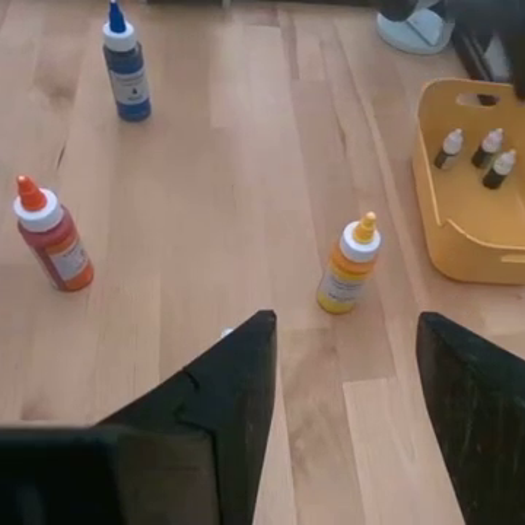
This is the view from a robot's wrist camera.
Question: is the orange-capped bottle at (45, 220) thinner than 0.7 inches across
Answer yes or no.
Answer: No

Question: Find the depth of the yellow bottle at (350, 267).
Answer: Maybe 34.6 centimetres.

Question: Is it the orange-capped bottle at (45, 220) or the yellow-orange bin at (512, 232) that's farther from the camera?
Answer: The yellow-orange bin.

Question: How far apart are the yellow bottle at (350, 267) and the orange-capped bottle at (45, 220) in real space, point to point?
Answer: Estimated: 21.1 centimetres.

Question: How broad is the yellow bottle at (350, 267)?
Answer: Close to 3.0 centimetres.

